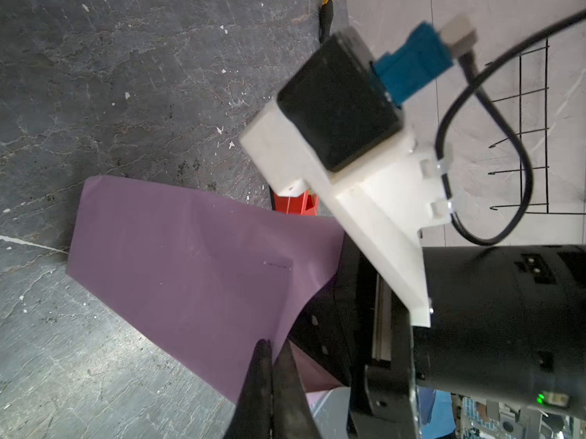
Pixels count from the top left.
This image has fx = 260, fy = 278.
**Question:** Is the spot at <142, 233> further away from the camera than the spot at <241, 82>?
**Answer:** no

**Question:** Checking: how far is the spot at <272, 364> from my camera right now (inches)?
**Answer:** Measured from the camera, the spot at <272, 364> is 3.2 inches away.

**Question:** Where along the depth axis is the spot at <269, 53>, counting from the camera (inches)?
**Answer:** Along the camera's viewing axis, the spot at <269, 53> is 16.0 inches out.

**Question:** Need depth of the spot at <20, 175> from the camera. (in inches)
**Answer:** The distance from the camera to the spot at <20, 175> is 6.8 inches.

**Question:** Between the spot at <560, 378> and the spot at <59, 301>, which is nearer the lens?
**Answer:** When the spot at <59, 301> and the spot at <560, 378> are compared by distance to the camera, the closer is the spot at <560, 378>.

